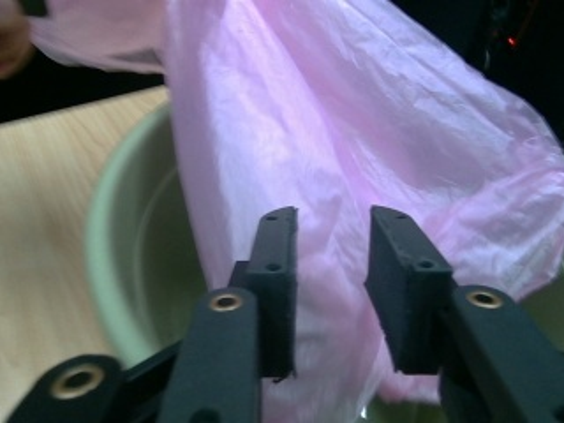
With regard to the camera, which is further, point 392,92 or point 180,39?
point 180,39

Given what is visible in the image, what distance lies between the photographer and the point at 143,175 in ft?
0.563

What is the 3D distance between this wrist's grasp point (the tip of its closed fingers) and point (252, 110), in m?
0.055

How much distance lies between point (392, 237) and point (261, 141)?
0.197ft

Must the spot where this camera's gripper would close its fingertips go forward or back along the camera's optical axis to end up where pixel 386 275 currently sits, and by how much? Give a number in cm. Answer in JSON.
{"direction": "back", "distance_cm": 2.9}

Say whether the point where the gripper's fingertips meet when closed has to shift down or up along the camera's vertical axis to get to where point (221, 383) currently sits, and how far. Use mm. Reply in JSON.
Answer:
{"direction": "down", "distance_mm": 16}

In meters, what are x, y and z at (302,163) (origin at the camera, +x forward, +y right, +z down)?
(0.120, 0.006, -0.015)

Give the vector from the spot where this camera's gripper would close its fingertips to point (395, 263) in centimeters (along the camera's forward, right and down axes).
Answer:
(-3.3, 0.9, 0.4)

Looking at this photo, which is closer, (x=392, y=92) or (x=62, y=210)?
(x=392, y=92)

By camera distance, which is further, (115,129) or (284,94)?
(115,129)

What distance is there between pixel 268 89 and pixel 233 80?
0.014 metres

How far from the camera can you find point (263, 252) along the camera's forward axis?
82 mm

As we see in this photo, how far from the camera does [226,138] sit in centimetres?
12.8

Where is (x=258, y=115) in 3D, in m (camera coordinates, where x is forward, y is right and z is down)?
(0.135, -0.008, -0.034)

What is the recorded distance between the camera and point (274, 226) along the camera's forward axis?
9.4 cm

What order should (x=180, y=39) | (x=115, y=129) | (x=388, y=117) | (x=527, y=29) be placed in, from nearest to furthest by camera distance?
(x=388, y=117) < (x=180, y=39) < (x=115, y=129) < (x=527, y=29)

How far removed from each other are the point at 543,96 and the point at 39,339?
72.61 inches

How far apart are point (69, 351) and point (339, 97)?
0.279m

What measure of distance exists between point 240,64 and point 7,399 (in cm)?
28.3

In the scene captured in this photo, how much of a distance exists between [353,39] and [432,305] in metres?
0.127

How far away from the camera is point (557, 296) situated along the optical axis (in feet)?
0.550

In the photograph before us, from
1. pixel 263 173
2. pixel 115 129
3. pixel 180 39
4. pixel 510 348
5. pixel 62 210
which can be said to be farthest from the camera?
pixel 115 129

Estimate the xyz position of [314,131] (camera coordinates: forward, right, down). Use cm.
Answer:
(12.9, 1.1, -2.7)

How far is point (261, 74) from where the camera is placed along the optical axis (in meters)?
0.150

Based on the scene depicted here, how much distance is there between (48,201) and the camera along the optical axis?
0.401 metres

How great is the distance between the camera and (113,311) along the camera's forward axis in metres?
0.114

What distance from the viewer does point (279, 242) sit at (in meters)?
0.086
